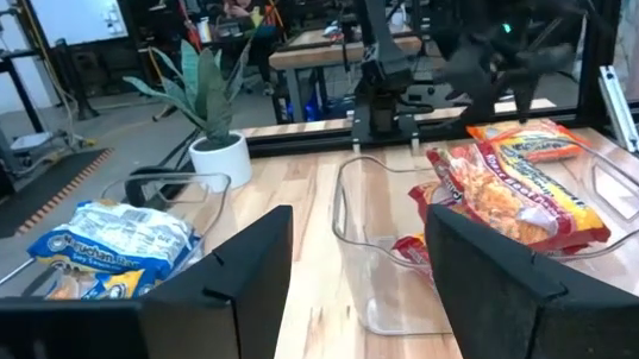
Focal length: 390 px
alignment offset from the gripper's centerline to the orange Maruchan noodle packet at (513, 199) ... 15.7cm to the right and 9.6cm down
